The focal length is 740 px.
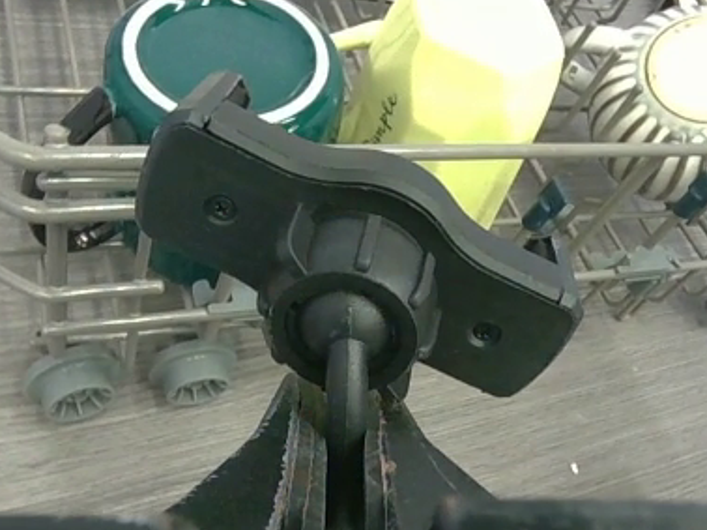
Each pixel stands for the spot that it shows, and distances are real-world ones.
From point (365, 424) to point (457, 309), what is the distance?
28 mm

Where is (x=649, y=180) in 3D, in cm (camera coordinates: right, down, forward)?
(15.8, -4.4, 39.2)

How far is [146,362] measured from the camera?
31.0 centimetres

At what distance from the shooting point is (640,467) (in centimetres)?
37.4

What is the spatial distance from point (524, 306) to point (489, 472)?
0.779 feet

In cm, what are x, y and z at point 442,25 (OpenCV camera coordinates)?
(3.1, -8.4, 26.4)

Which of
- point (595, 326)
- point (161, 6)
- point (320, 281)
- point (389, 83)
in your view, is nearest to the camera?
point (320, 281)

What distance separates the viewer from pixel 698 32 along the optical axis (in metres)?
0.372

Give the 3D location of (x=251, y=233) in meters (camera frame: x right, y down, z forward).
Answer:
(-0.017, -0.005, 0.124)

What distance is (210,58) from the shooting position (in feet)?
0.817

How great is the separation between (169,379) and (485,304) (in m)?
0.193

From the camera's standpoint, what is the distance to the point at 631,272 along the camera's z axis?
1.068ft

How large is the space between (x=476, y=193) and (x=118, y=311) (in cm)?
14.5

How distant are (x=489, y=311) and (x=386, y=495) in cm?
4.9

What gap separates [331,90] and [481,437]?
0.185m

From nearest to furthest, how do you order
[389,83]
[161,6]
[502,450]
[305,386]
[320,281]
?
[320,281]
[305,386]
[161,6]
[389,83]
[502,450]

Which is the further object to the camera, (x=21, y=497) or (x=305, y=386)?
(x=21, y=497)

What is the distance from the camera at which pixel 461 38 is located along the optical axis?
0.262 meters

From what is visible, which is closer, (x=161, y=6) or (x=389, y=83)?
(x=161, y=6)

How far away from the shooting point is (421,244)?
0.398 feet

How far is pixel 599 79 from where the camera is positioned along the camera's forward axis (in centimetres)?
38.8

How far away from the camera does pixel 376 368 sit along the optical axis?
4.70 inches

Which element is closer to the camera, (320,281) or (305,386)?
(320,281)
